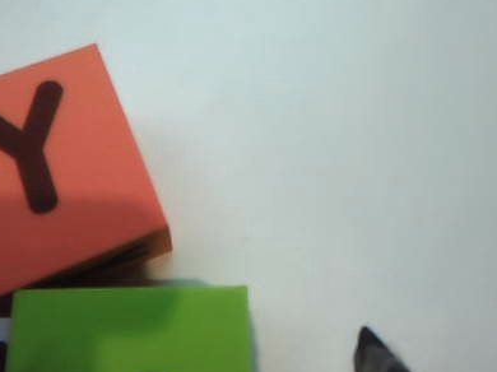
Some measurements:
[request] If you numbered the orange block @ 32,187 and the lime green block @ 157,353 from right to left, which would get number 1: the lime green block @ 157,353 or the orange block @ 32,187?
[reply] the lime green block
[request] Which would survive longer if the image were gradually cropped from the left: the lime green block @ 157,353 or the orange block @ 32,187?
[reply] the lime green block
